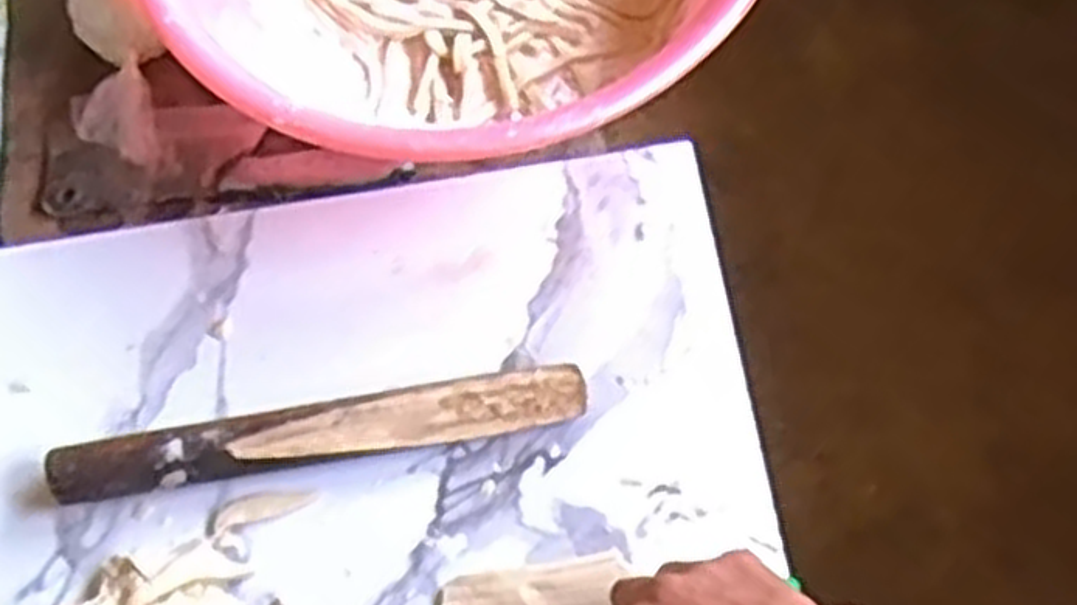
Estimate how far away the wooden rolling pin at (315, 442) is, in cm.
65.9
